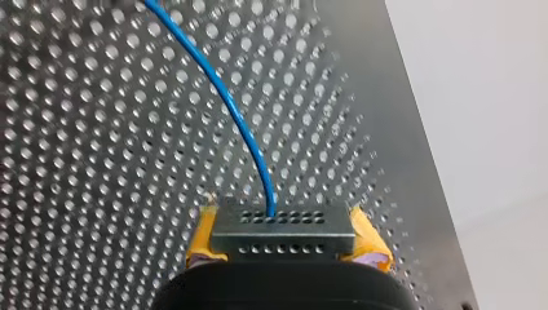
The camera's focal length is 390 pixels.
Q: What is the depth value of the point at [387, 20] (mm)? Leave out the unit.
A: 311
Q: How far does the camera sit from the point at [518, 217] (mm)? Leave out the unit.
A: 406
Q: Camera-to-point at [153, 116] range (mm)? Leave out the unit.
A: 342
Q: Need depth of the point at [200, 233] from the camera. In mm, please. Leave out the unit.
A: 119
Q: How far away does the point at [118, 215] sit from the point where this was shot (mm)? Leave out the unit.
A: 386
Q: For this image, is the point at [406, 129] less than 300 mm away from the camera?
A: Nope
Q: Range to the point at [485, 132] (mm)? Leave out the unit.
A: 363
